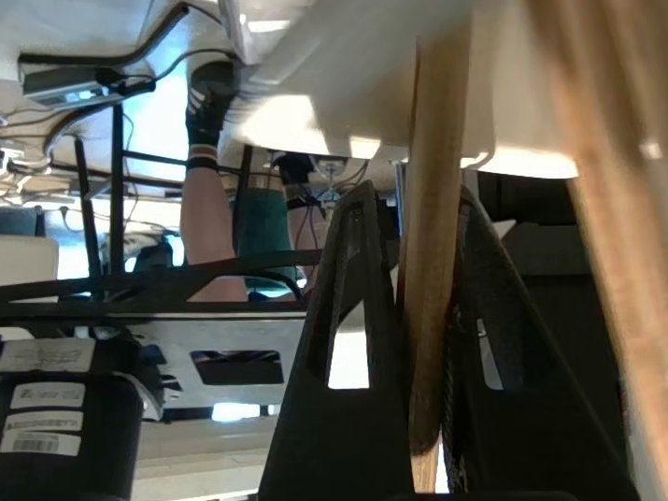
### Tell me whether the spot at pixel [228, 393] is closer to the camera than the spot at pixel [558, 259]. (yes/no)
no

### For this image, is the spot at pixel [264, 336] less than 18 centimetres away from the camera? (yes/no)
no

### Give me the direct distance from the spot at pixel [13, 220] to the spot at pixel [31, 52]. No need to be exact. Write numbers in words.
one hundred seventy-one centimetres

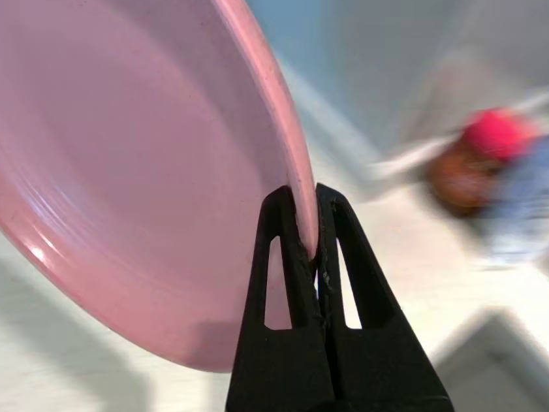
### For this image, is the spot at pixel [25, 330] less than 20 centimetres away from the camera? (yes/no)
no

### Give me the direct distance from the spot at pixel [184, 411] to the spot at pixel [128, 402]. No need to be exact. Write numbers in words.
four centimetres

